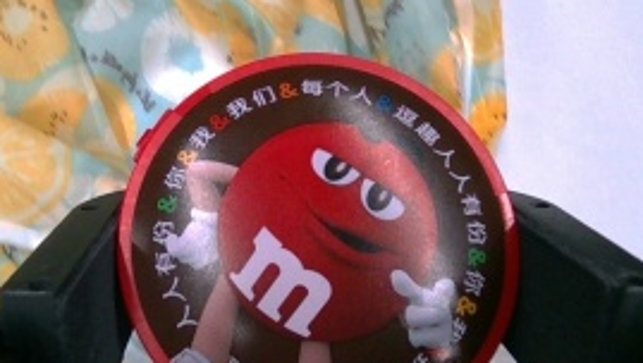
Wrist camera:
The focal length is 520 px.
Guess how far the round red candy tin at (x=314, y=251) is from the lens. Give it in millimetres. 83mm
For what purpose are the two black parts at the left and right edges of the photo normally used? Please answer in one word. Gripping
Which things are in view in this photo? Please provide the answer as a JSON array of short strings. ["round red container with a cartoon character", "crinkled material with an orange and teal fruit pattern", "two black gripper fingers", "plain pale surface"]
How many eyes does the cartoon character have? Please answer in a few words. Two eyes
